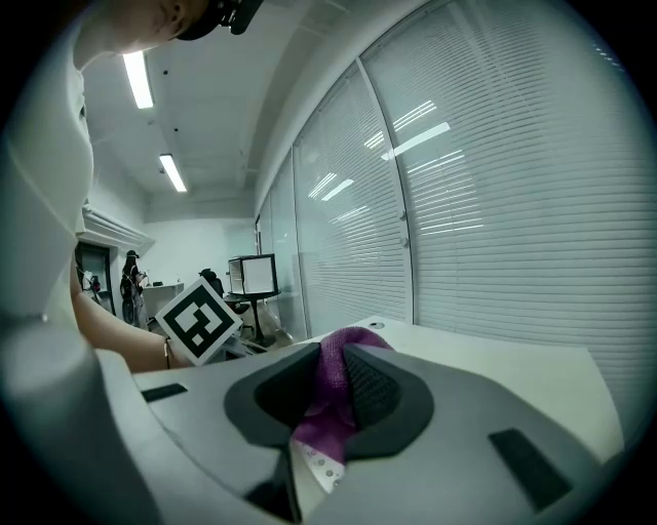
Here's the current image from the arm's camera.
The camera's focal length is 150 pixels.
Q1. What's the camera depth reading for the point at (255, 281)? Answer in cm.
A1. Roughly 164 cm

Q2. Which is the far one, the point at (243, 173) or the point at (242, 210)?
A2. The point at (242, 210)

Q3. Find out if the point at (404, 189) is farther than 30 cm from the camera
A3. Yes

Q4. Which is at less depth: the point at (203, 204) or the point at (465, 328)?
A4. The point at (465, 328)

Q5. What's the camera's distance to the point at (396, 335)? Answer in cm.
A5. Roughly 49 cm

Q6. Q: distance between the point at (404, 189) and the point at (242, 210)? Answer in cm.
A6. Roughly 450 cm

